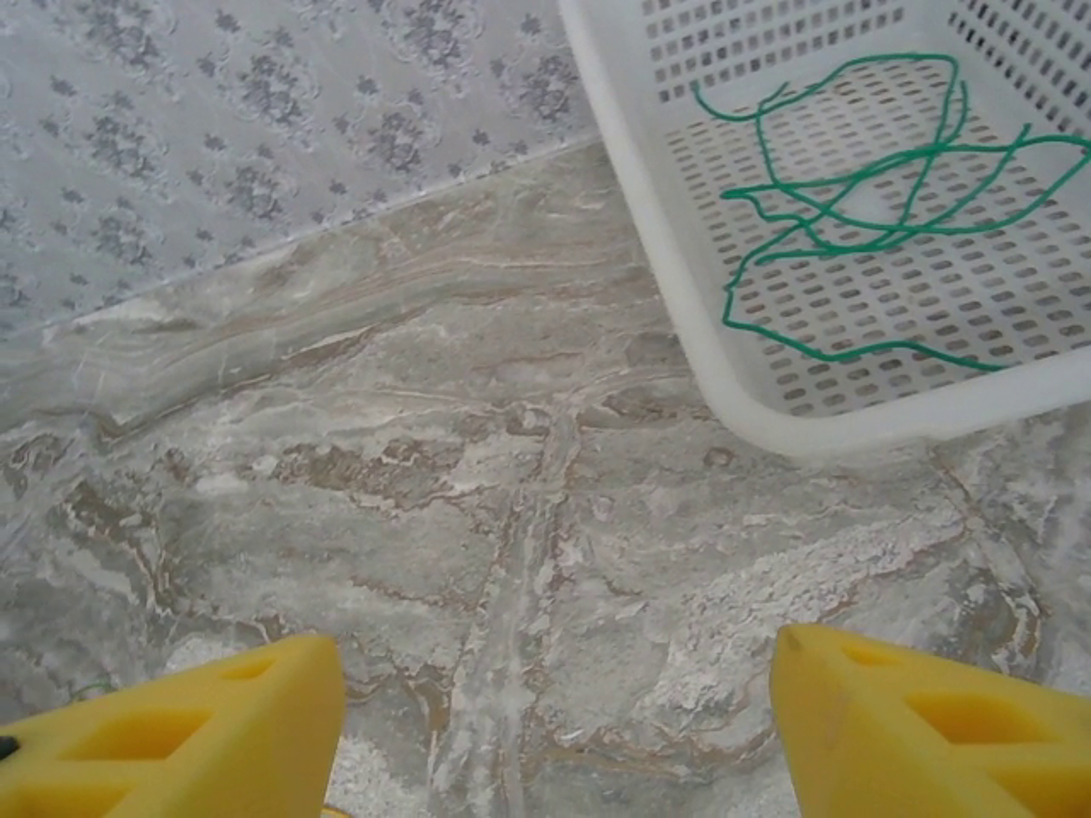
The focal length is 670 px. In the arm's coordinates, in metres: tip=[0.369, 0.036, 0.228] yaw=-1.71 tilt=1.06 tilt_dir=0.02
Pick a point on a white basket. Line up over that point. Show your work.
White basket: at (1001, 297)
Going straight down, the gripper lands at: (697, 784)
Error right in the image ≈ 0.177 m
Error up in the image ≈ 0.202 m
Image right, in the arm's axes = (cos(yaw), sin(yaw)) = (cos(-1.71), sin(-1.71)) = (-0.139, -0.990)
Image up, in the arm's axes = (-sin(yaw), cos(yaw)) = (0.990, -0.139)
Move = error right × image right + error up × image up = 0.177 × (-0.139, -0.990) + 0.202 × (0.990, -0.139) = (0.175, -0.203) m
New position = tip + move = (0.369, 0.036) + (0.175, -0.203) = (0.544, -0.167) m
Distance to move = √(0.175² + (-0.203)²) = 0.268 m
Lined up to begin with (within 0.02 m)? 0.268 ≥ 0.02, so no
